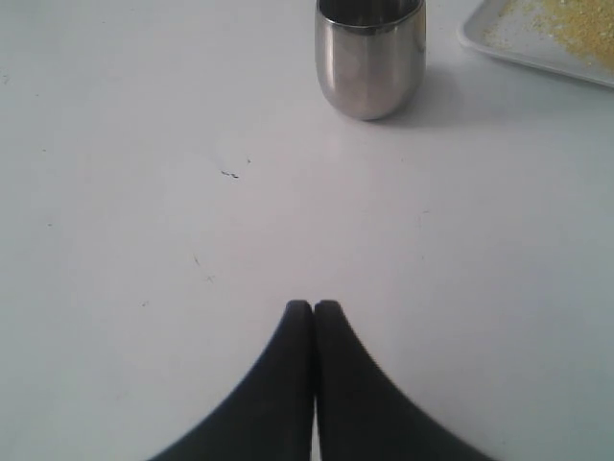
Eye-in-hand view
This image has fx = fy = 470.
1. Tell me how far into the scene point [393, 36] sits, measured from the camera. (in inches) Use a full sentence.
The estimated depth of point [393, 36] from the camera is 11.2 inches.
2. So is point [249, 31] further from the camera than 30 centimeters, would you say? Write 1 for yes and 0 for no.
1
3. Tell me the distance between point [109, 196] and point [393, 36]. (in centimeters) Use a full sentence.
Measured in 3D, the distance from point [109, 196] to point [393, 36] is 20.8 centimeters.
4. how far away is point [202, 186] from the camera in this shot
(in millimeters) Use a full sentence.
Point [202, 186] has a depth from the camera of 313 millimeters.
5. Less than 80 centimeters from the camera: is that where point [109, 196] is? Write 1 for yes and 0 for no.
1
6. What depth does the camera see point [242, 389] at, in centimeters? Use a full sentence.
Measured from the camera, point [242, 389] is 7.8 centimeters away.
